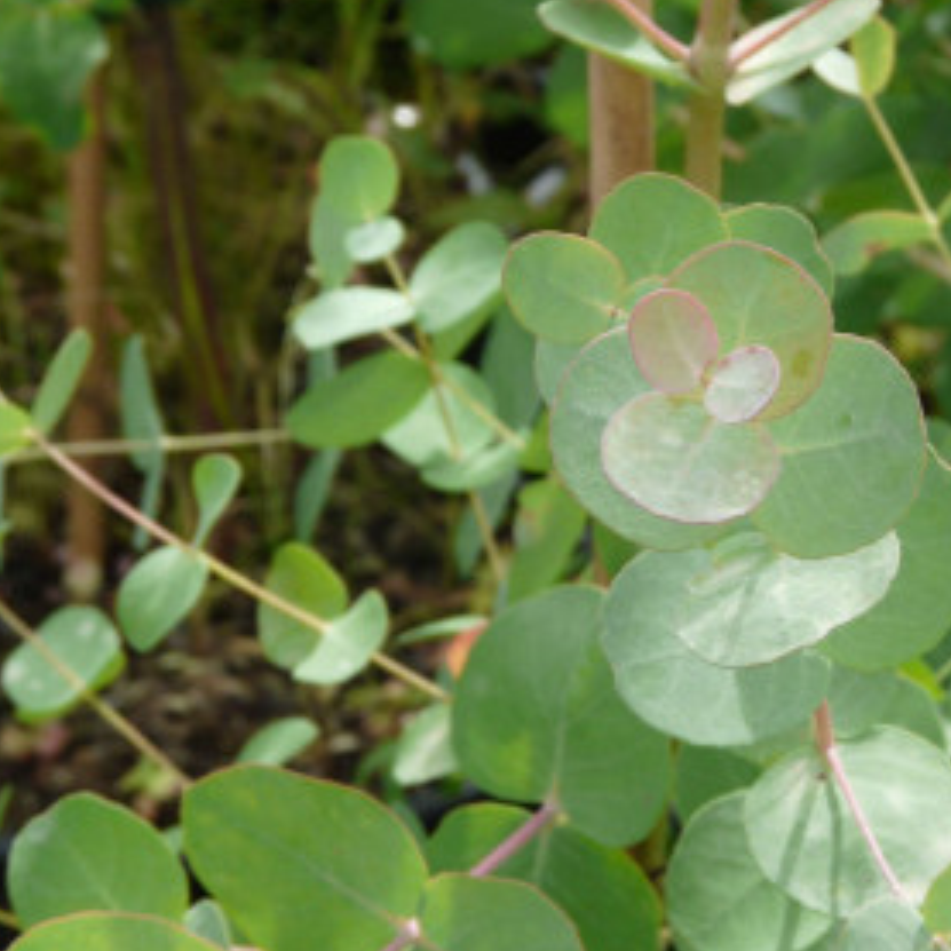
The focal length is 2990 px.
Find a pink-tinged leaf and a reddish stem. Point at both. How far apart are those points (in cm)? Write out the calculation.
Pink-tinged leaf: pixel (688, 461), depth ~ 46.4 cm
Reddish stem: pixel (853, 801), depth ~ 52.0 cm
Offset across the image ~ 6.6 cm
Depth offset = 52.0 - 46.4 = 5.6 cm
Straight-line distance = sqrt(offset across the image**2 + depth offset**2) = sqrt(6.6**2 + 5.6**2) = 8.7 cm
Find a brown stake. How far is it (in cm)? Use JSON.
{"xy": [94, 324], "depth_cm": 90.2}
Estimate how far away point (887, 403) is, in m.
0.473
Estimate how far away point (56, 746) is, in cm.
86.7
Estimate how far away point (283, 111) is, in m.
1.077
